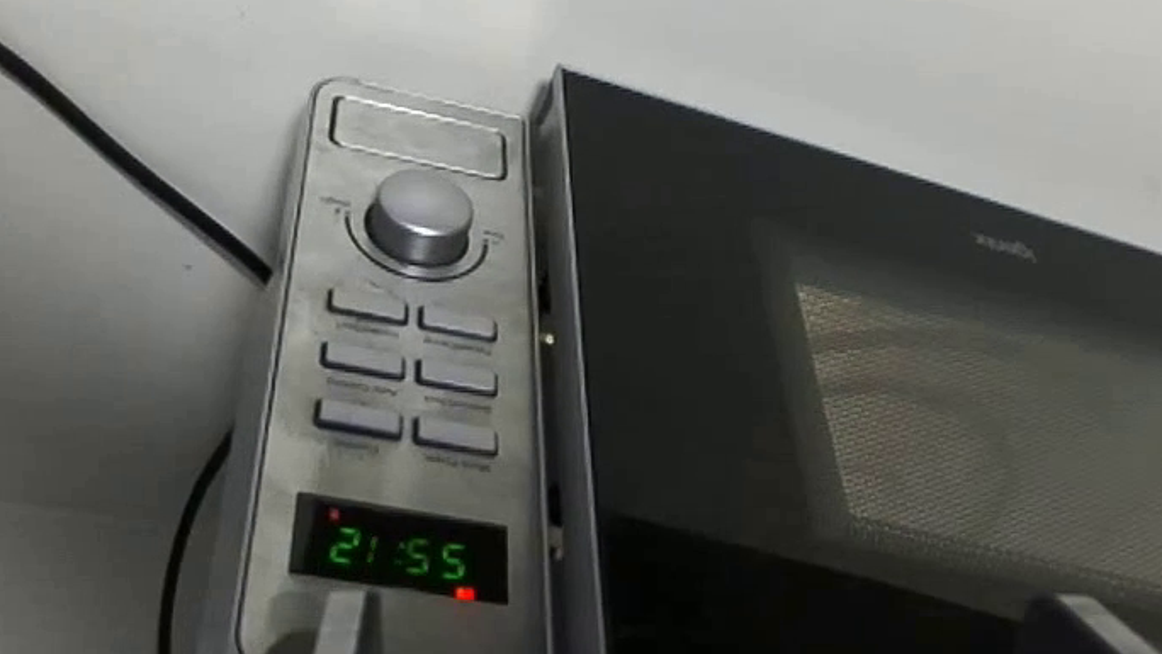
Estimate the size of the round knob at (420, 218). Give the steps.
Real size ≈ 3.1 cm
Edges: (370, 208), (470, 228)
Apparent size = √((470 - 370)² + (228 - 208)²) = 102 px
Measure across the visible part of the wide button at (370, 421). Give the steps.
Real size ≈ 2.3 cm
Edges: (315, 412), (401, 426)
Apparent size = √((401 - 315)² + (426 - 412)²) = 87 px
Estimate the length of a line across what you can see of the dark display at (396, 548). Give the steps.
Real size ≈ 5.4 cm
Edges: (295, 532), (506, 567)
Apparent size = √((506 - 295)² + (567 - 532)²) = 214 px
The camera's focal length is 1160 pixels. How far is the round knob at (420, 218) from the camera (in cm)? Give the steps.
Distance = focal length × real size / apparent size = 1160 × 3.1 / 102 = 35.3 cm
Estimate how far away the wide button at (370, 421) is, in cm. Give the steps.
Distance = focal length × real size / apparent size = 1160 × 2.3 / 87 = 30.7 cm
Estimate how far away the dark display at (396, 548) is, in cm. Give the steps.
Distance = focal length × real size / apparent size = 1160 × 5.4 / 214 = 29.3 cm
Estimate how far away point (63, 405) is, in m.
0.558
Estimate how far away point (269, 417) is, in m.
0.304
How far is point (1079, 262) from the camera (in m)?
0.442
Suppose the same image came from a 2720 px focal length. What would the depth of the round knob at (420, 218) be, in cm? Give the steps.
Distance = focal length × real size / apparent size = 2720 × 3.1 / 102 = 82.7 cm
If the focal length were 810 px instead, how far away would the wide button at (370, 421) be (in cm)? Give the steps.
Distance = focal length × real size / apparent size = 810 × 2.3 / 87 = 21.4 cm
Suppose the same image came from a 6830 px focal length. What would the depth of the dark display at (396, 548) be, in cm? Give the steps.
Distance = focal length × real size / apparent size = 6830 × 5.4 / 214 = 172.3 cm
